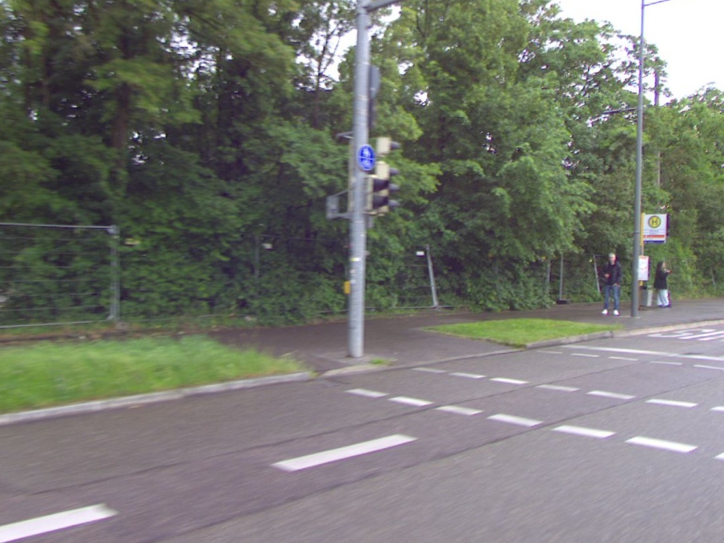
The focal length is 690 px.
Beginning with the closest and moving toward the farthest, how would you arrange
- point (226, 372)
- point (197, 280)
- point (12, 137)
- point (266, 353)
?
point (226, 372), point (266, 353), point (12, 137), point (197, 280)

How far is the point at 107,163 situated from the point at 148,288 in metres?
2.77

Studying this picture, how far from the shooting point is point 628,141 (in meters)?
28.6

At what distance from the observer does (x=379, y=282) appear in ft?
70.7

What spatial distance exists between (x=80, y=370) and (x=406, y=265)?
13.3 metres

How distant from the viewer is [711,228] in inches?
1609

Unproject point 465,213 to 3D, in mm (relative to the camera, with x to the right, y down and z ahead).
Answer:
(3002, -1636, 20804)

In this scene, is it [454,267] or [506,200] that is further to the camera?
[454,267]

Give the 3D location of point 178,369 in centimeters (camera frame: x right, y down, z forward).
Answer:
(-232, 119, 846)

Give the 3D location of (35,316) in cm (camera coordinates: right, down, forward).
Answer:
(-618, 84, 1240)

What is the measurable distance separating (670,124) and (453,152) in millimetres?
18642

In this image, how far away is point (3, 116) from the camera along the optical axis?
12.3m

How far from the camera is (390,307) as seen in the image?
19.2 meters

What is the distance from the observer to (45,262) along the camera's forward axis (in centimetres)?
1489

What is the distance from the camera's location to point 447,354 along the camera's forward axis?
12.3 m

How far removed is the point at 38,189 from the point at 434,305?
486 inches

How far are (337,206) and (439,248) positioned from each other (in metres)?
9.03

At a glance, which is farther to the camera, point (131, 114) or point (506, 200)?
point (506, 200)

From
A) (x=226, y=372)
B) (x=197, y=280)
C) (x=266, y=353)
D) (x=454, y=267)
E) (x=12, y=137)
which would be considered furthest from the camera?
(x=454, y=267)

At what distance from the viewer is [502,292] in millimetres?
22965

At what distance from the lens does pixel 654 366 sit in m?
11.6

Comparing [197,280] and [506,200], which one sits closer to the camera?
[197,280]

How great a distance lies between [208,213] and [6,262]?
4.02 meters
